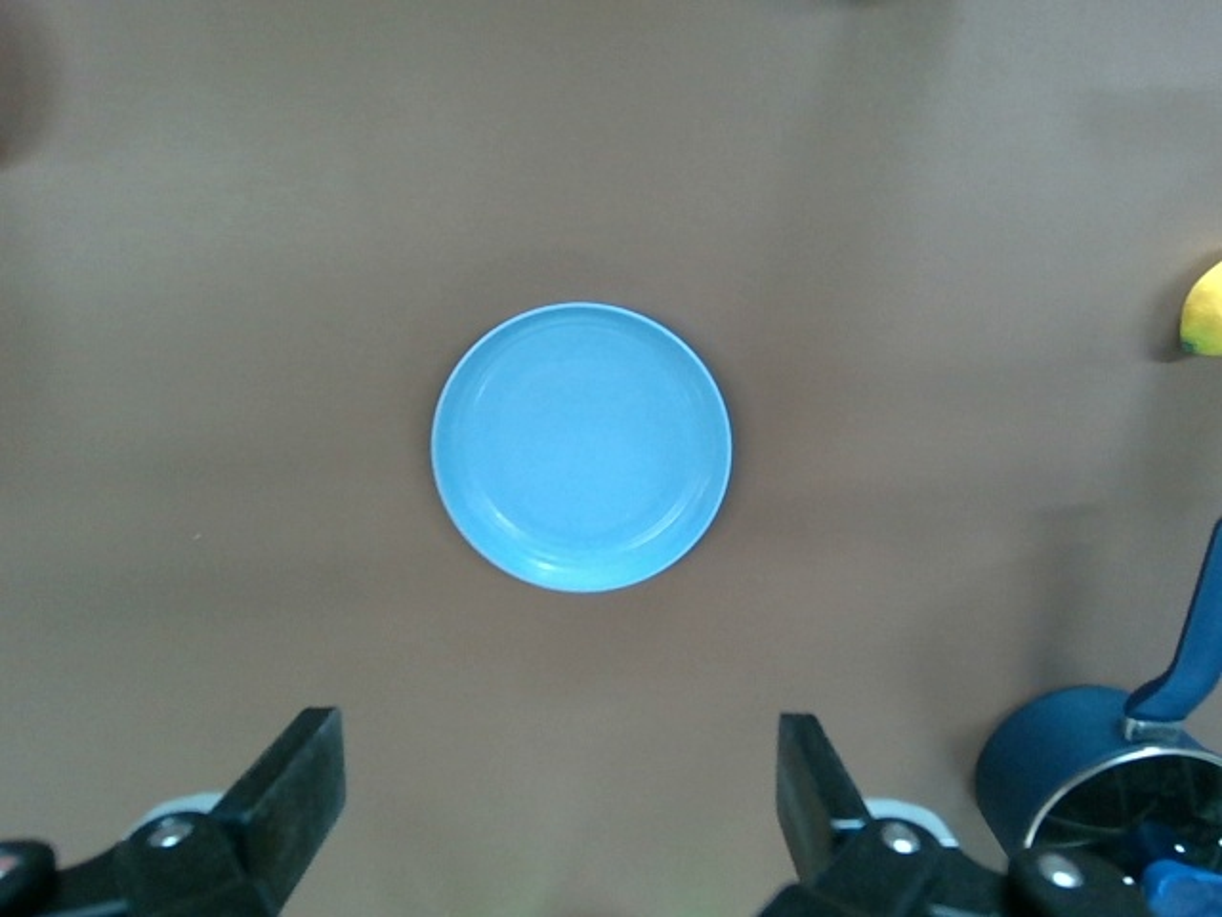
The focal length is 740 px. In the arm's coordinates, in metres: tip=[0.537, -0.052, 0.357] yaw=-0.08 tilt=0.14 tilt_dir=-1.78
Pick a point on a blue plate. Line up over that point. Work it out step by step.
Blue plate: at (583, 421)
Where the gripper would land: (603, 422)
Offset right in the image ≈ -0.013 m
Offset up in the image ≈ 0.001 m
Image right, in the arm's axes = (cos(yaw), sin(yaw)) = (cos(-0.08), sin(-0.08)) = (0.997, -0.080)
Image up, in the arm's axes = (-sin(yaw), cos(yaw)) = (0.080, 0.997)
Move = offset right × image right + offset up × image up = -0.013 × (0.997, -0.080) + 0.001 × (0.080, 0.997) = (-0.013, 0.002) m
Goal = tip + move = (0.537, -0.052) + (-0.013, 0.002) = (0.524, -0.050) m
Distance to move = √((-0.013)² + 0.002²) = 0.013 m
Lined up already (within 0.02 m)? 0.013 < 0.02, so yes
